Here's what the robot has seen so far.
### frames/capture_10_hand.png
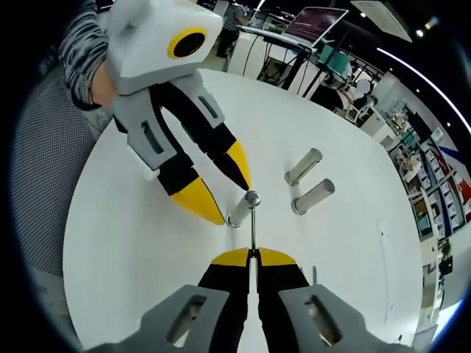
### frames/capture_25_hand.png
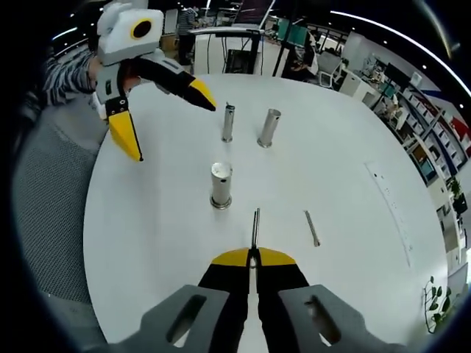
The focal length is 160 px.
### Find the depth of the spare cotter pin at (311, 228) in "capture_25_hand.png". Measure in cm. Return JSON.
{"estimate_cm": 18.9}

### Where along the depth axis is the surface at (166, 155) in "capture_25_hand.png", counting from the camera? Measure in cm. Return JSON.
{"estimate_cm": 21.7}

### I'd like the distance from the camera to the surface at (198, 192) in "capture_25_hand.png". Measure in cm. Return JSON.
{"estimate_cm": 19.4}

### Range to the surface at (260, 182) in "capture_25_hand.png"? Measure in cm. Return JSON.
{"estimate_cm": 21.8}

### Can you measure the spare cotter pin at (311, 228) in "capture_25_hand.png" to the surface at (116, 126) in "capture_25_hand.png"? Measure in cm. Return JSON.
{"estimate_cm": 24.3}

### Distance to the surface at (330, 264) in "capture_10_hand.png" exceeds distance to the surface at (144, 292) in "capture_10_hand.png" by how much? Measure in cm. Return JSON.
{"estimate_cm": 7.8}

